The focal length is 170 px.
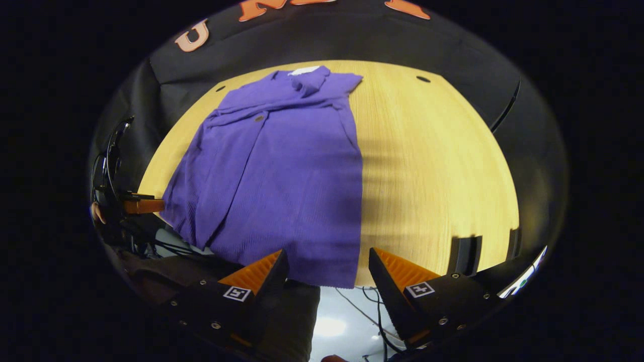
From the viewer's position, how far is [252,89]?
364mm

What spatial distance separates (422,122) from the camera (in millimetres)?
254

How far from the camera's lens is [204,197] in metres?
0.21

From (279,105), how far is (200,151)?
0.667 feet

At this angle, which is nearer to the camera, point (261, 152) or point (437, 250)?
point (437, 250)

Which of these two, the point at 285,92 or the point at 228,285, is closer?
the point at 228,285

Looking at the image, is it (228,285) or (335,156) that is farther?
(335,156)

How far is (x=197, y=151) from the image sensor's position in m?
0.27

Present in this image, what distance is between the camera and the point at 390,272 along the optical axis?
96 millimetres

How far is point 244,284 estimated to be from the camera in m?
0.08

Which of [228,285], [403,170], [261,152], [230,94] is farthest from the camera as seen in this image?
[230,94]

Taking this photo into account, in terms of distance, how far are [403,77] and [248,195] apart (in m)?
0.58

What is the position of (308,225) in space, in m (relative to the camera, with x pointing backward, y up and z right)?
(-0.189, -0.055, -0.018)

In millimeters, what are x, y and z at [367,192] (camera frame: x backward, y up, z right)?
(-205, -10, 57)

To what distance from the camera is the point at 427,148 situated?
0.23 meters

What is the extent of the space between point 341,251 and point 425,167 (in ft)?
0.61

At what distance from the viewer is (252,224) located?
0.19 m

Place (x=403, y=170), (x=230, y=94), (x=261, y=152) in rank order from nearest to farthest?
1. (x=403, y=170)
2. (x=261, y=152)
3. (x=230, y=94)

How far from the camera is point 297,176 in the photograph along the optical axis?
221 millimetres

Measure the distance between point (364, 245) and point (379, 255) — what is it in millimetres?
50

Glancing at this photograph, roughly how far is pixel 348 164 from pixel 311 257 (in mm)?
147

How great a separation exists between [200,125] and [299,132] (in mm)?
293

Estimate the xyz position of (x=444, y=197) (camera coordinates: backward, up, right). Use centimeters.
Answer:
(-18.6, -1.9, 17.6)
